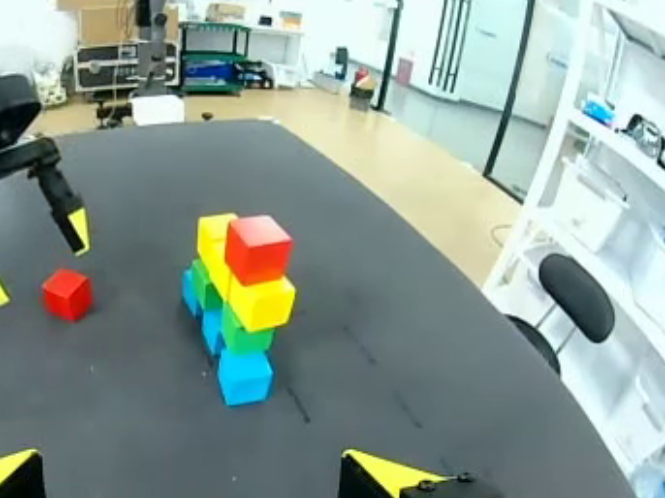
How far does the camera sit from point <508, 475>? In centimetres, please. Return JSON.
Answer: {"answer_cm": 28.2}
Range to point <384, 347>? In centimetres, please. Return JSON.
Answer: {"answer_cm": 36.4}
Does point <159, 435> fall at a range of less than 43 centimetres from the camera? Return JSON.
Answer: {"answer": true}
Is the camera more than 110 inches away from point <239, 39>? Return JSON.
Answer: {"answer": true}
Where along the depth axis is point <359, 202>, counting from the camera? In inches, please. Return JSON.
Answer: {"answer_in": 23.5}
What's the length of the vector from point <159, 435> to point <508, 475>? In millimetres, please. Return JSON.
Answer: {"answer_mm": 279}
